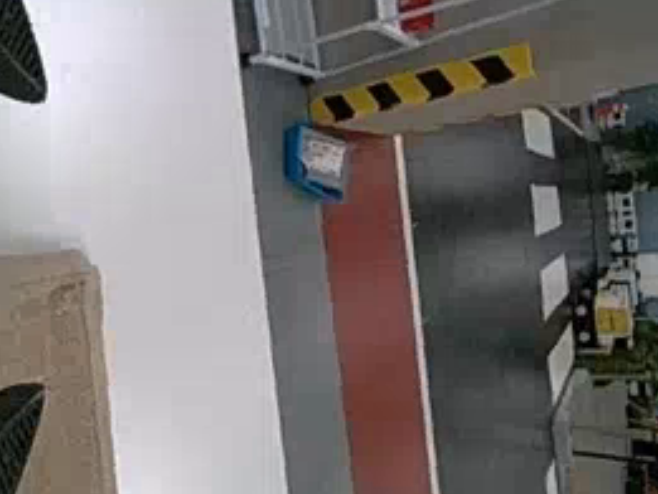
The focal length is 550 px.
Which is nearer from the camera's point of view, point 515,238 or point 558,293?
point 515,238

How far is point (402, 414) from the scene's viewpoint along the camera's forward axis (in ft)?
9.00

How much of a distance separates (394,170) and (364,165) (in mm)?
369

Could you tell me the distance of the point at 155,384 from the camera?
0.36 m

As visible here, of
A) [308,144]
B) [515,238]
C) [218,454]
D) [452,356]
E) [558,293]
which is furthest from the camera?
[558,293]

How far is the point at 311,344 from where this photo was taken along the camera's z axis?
2.06m

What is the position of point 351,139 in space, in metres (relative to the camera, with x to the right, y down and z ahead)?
(0.095, -0.487, 2.509)

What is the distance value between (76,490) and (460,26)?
1.78 metres

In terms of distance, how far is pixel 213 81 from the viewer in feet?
1.40

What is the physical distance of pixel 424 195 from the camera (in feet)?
10.80

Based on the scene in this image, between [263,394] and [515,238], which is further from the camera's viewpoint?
[515,238]

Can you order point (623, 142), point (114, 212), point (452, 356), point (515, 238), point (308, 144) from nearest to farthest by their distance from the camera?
point (114, 212) < point (308, 144) < point (452, 356) < point (515, 238) < point (623, 142)

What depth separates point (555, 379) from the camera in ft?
21.37

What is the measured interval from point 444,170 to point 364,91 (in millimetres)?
1725

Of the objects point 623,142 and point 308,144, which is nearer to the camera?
point 308,144

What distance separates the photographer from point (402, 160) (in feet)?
9.90

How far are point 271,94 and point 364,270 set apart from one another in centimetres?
93.5

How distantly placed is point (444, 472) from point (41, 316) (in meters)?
3.28

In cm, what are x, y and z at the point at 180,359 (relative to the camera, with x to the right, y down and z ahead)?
(-10.6, 8.0, 37.8)

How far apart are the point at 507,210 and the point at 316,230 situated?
344.3cm

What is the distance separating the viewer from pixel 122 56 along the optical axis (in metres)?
0.35

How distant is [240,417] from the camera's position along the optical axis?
1.394 ft

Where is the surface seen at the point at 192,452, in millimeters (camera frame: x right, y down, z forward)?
(-97, 146, 380)
